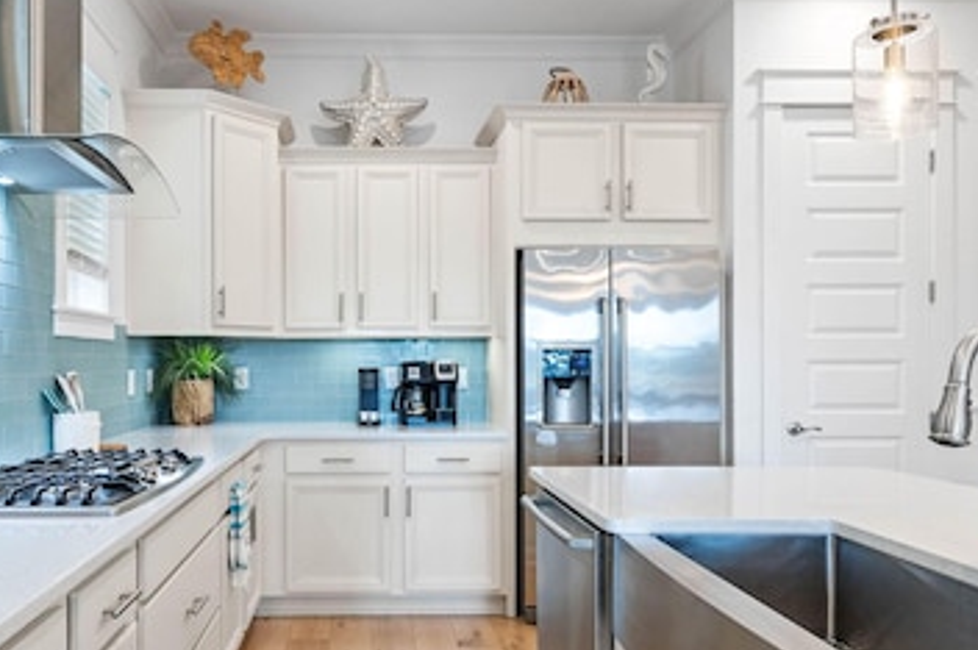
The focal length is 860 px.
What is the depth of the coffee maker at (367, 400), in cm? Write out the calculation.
Edge pixels: (369, 366), (369, 426)
Physical span ≈ 31.1 cm
Apparent span = 426 - 366 = 60 px
Distance from the camera = focal length · physical span / apparent span = 860 · 31.1 / 60 = 445.8 cm
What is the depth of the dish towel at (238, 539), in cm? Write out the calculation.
Edge pixels: (240, 479), (241, 586)
Physical span ≈ 38.2 cm
Apparent span = √((241 - 240)² + (586 - 479)²) = 107 px
Distance from the camera = focal length · physical span / apparent span = 860 · 38.2 / 107 = 307.0 cm
